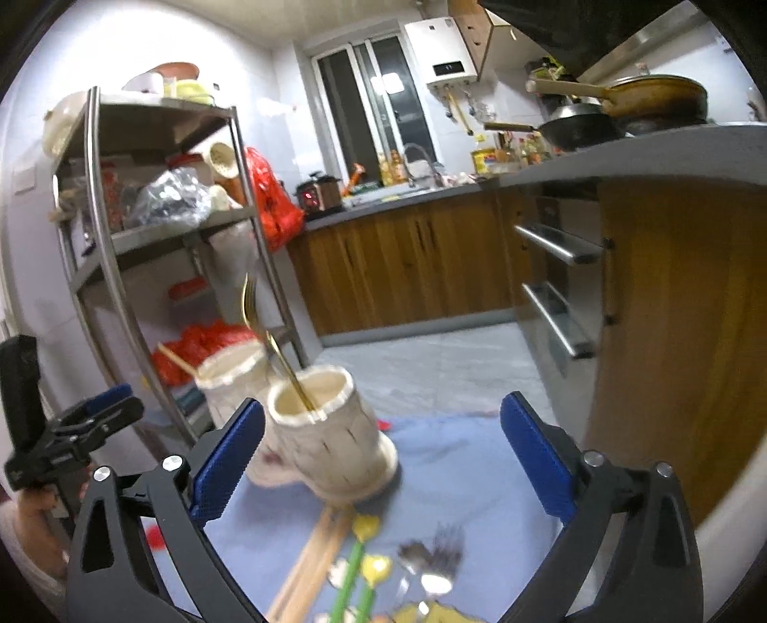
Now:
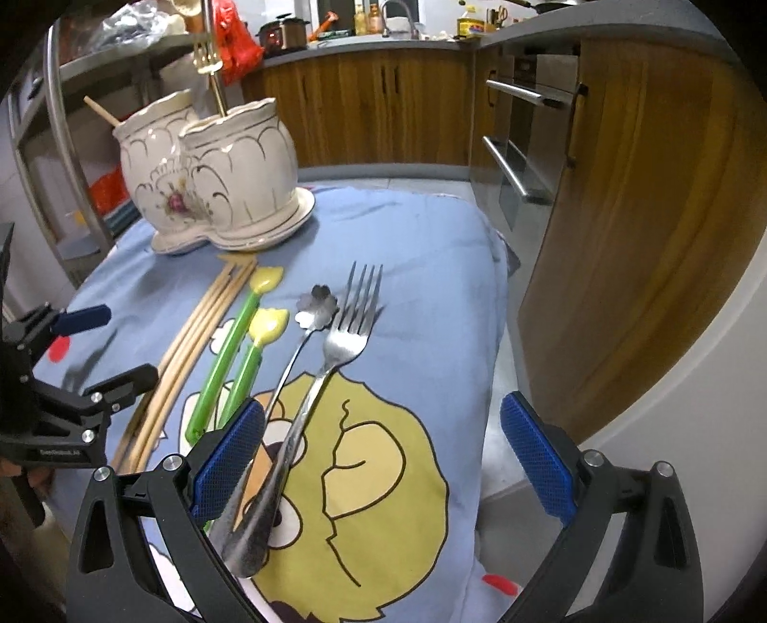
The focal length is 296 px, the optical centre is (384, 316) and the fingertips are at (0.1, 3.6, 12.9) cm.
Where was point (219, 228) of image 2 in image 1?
[316, 481]
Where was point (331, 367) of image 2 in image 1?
[432, 599]
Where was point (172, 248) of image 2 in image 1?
[270, 484]
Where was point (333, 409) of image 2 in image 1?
out of view
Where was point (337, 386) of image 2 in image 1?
[436, 612]
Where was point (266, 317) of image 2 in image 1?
[374, 563]
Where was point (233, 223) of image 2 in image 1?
[330, 483]
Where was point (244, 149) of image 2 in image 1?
[337, 437]
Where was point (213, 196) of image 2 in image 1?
[314, 470]
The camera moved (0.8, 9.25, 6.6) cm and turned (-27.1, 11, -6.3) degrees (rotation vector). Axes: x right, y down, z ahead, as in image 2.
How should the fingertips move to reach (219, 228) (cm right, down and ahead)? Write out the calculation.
Match in image 1: (316, 481)
Lens distortion: too large to triangulate
Depth by eye ≈ 19.6 cm
Right of the camera ≈ -12.8 cm
Down from the camera ≈ -6.8 cm
From the fingertips = (right, down, depth) - fingertips = (-12.8, -6.8, 19.6) - (0.1, 3.6, 12.9) = (-12.9, -10.4, 6.7) cm
Is that point where the fingertips would close? no
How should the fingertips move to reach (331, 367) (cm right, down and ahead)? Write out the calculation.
Match in image 1: (432, 599)
Lens distortion: too large to triangulate
Depth by eye ≈ 14.9 cm
Right of the camera = (x - centre x) · depth / focal length = (331 - 384) · 14.9 / 296 = -2.7 cm
Down from the camera = (y - centre y) · depth / focal length = (367 - 316) · 14.9 / 296 = 2.6 cm
From the fingertips = (right, down, depth) - fingertips = (-2.7, 2.6, 14.9) - (0.1, 3.6, 12.9) = (-2.8, -1.0, 2.0) cm
Is that point where the fingertips would close? no
